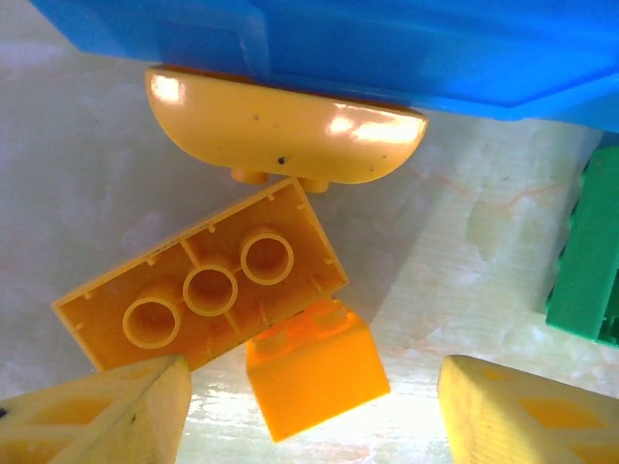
Input: Which side of the green lego seen at (583, 299), right or left as the camera sees it, would you poke so that it slides farther from the curved yellow lego seen at (246, 128)? Format: JSON
Output: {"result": "left"}
Input: To reach the blue tray seen at (493, 58) from the image centre, should the gripper move away from or towards the image's left edge? Format: JSON
Output: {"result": "away from"}
Input: If the curved yellow lego seen at (246, 128) were nudged slightly to the right in the image, would the gap between it and the green lego seen at (583, 299) in the photo shrink? Format: JSON
Output: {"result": "yes"}
Input: To push the blue tray seen at (493, 58) off the farther of the photo's left and right edges, which side of it do I poke, right or left? Format: JSON
Output: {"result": "right"}
